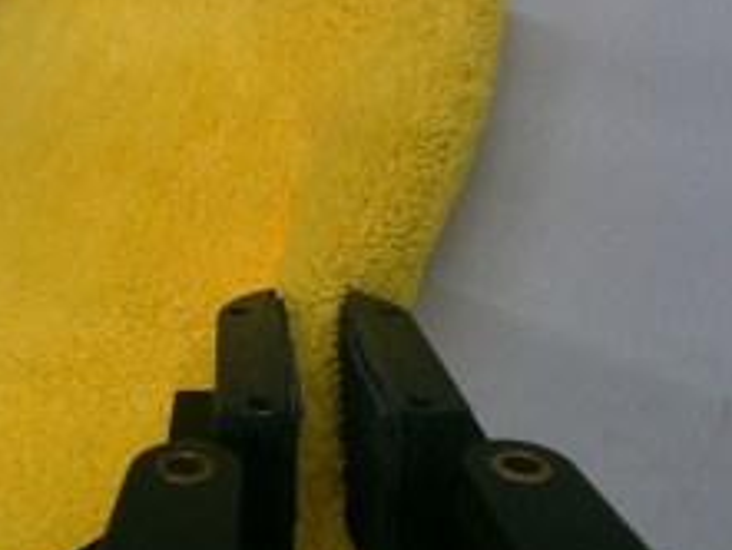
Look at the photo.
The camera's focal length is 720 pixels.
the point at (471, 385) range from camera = 0.121 m.
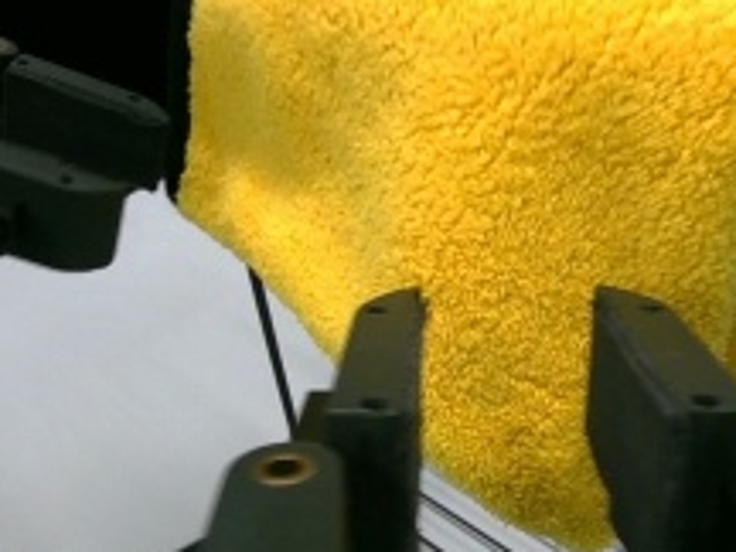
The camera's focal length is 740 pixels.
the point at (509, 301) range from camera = 0.133 m.
